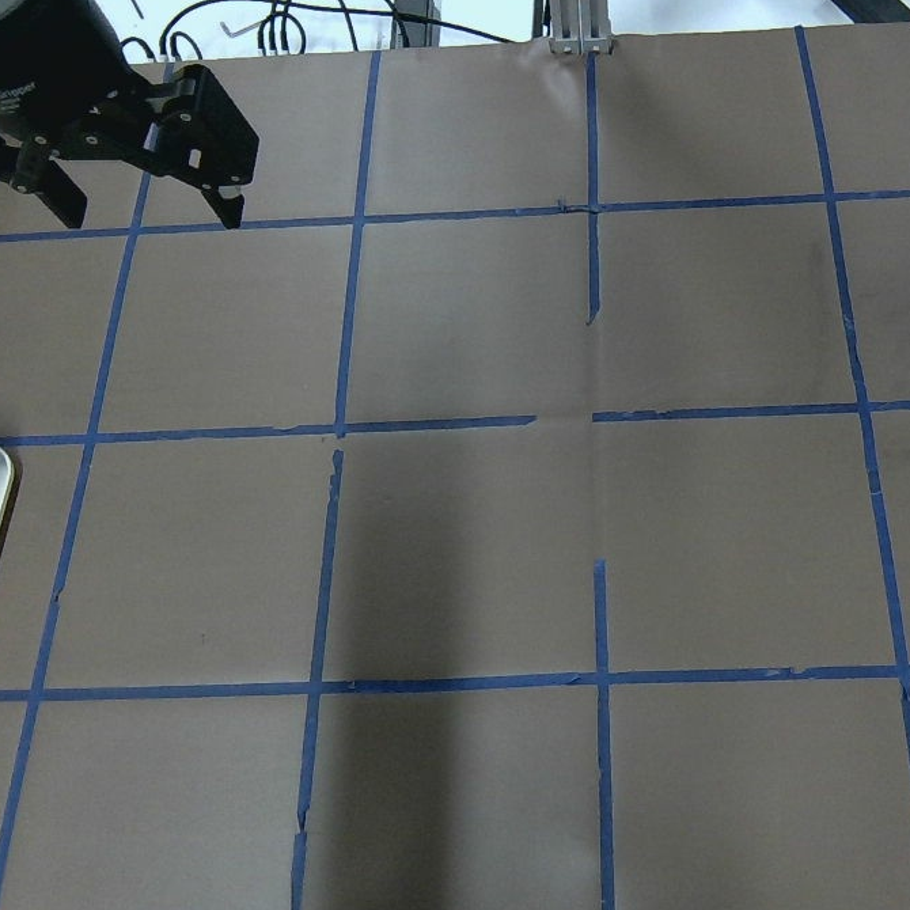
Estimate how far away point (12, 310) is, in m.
0.980
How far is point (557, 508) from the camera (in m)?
0.851
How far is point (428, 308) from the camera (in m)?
0.945
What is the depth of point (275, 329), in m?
0.945
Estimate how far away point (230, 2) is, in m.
1.241
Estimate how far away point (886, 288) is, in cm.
92.1
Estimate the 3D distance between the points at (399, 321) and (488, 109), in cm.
27.7
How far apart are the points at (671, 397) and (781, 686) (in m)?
0.279
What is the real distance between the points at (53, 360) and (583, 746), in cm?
64.3
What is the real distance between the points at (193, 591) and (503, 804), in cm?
32.9
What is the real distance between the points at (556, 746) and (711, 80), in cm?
71.6
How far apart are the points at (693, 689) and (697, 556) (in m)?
0.115
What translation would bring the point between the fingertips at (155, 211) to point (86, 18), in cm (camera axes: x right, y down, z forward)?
3.0, -5.1, -13.5
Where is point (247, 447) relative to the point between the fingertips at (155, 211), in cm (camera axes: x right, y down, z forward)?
-7.2, 14.0, 35.9
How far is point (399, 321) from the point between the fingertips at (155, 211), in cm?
40.6
